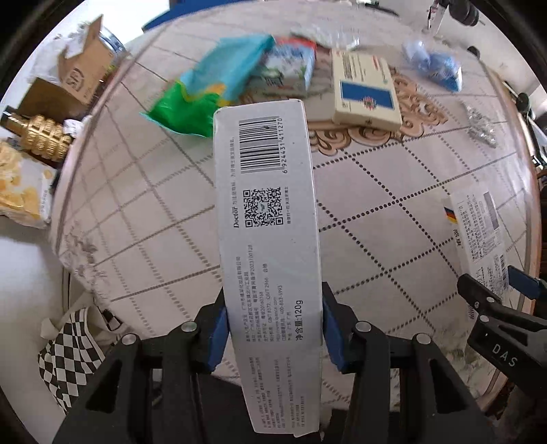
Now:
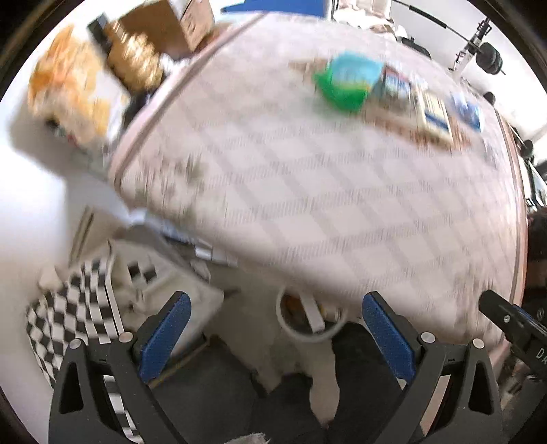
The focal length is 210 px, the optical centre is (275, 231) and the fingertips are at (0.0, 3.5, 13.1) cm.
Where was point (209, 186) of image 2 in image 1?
[99, 261]
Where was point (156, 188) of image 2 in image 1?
[75, 264]
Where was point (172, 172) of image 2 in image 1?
[80, 250]
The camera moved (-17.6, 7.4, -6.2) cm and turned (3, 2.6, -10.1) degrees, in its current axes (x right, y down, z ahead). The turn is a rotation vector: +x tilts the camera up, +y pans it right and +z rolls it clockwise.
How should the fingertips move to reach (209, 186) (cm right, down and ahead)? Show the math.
Same point in image 1: (99, 261)
Lens distortion: too large to triangulate
Depth by eye: about 26.8 cm
Right of the camera: about -9.0 cm
Down from the camera: about -6.0 cm
From the fingertips = (right, down, depth) - fingertips = (-9.0, -6.0, 26.8) - (0.0, 3.5, 13.1) = (-9.0, -9.5, 13.7) cm
Would closing now pinch that exact spot? no
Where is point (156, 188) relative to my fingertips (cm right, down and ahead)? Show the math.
Same point in image 1: (75, 264)
Lens distortion: too large to triangulate
Depth by eye: about 27.4 cm
Right of the camera: about -17.8 cm
Down from the camera: about -6.5 cm
From the fingertips = (right, down, depth) - fingertips = (-17.8, -6.5, 27.4) - (0.0, 3.5, 13.1) = (-17.8, -10.0, 14.3) cm
Would closing now pinch that exact spot? no
